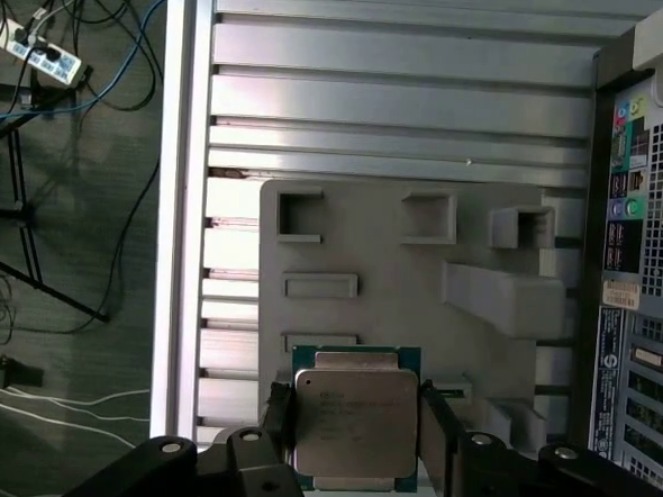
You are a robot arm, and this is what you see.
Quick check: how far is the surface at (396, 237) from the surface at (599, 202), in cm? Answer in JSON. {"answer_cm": 15.5}
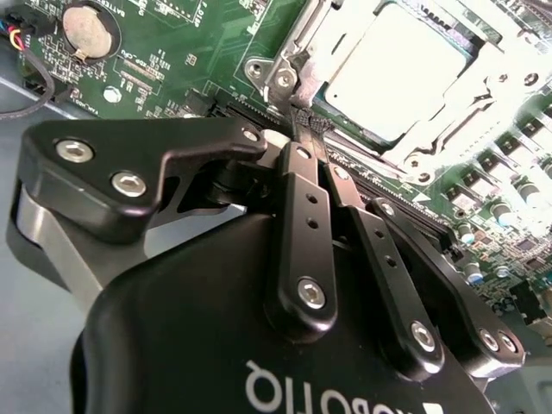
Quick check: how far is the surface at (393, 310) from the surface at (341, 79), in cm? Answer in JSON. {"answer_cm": 9.4}
